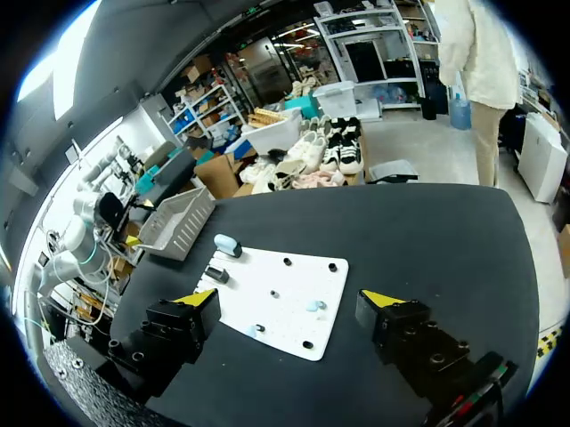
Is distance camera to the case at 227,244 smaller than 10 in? no
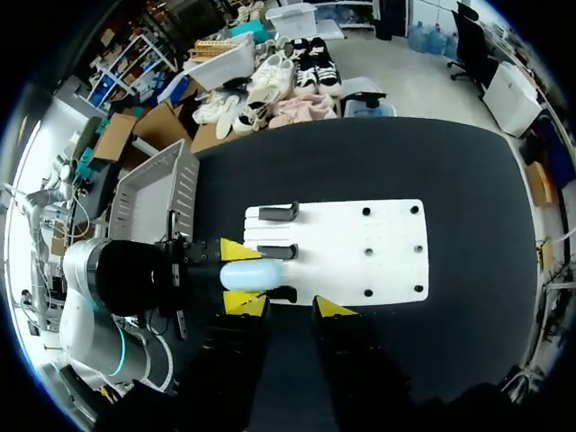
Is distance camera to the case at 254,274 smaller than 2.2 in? no
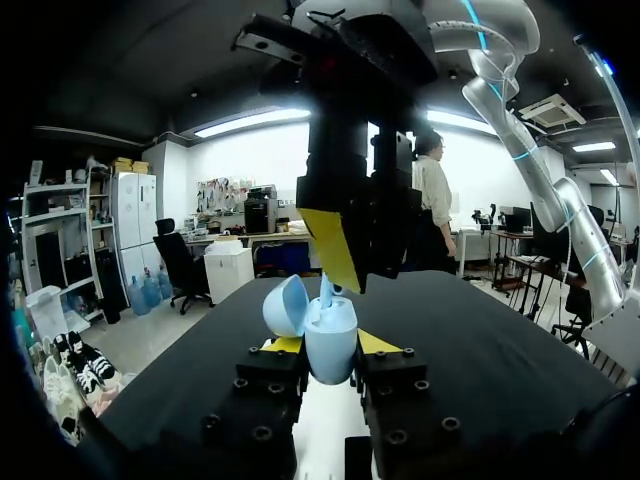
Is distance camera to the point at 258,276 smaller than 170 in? yes
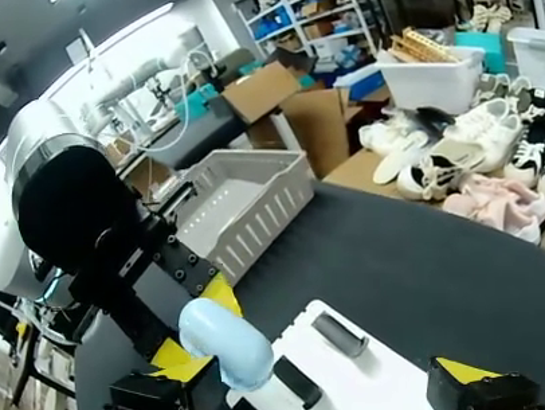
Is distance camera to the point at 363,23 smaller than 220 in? yes
